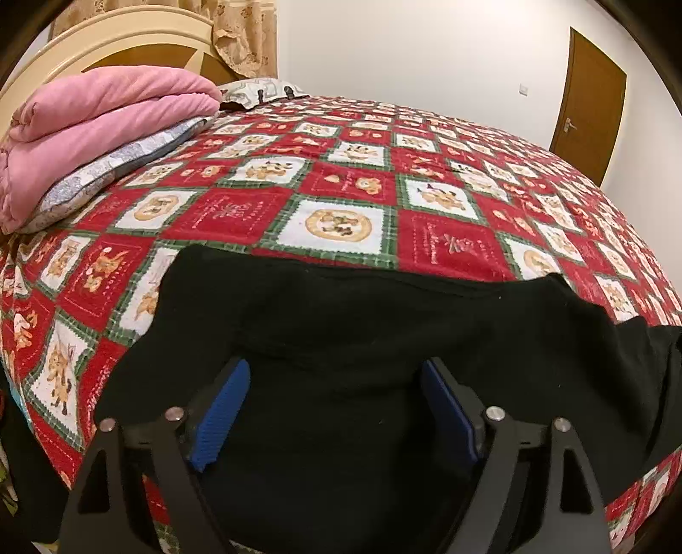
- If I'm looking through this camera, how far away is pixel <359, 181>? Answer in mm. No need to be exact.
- Approximately 264 mm
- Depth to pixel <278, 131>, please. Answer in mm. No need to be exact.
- Approximately 433 mm
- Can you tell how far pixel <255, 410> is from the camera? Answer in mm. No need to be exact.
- Approximately 97 mm
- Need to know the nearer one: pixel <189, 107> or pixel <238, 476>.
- Pixel <238, 476>
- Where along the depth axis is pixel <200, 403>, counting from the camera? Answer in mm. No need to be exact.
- Approximately 72 mm
